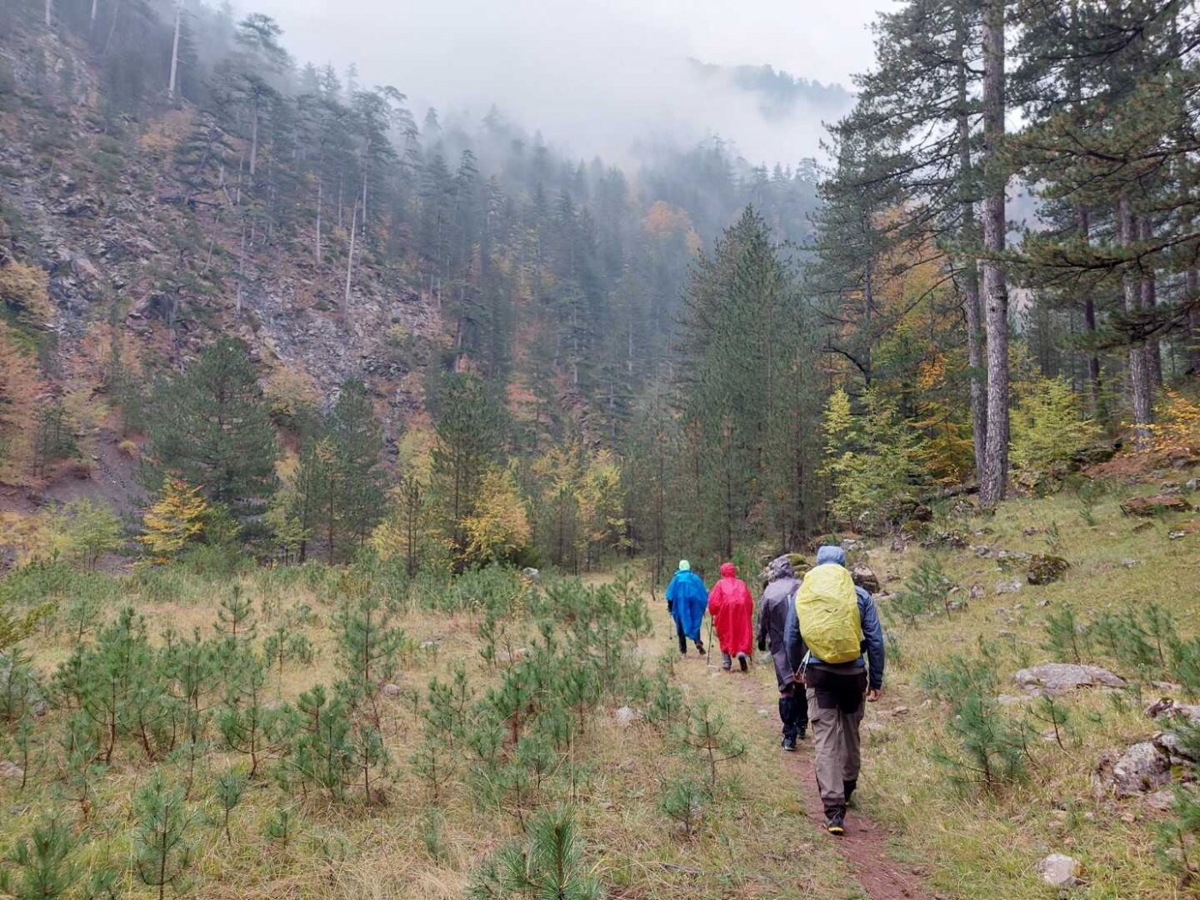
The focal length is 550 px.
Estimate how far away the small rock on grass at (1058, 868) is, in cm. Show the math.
Endpoints: (1037, 868), (1078, 868)
Actual size ≈ 19.7 cm
Size in pixels = 1078 − 1037 = 41 px
Distance = focal length × actual size ÷ size in pixels = 550 × 19.7 ÷ 41 = 264.3 cm
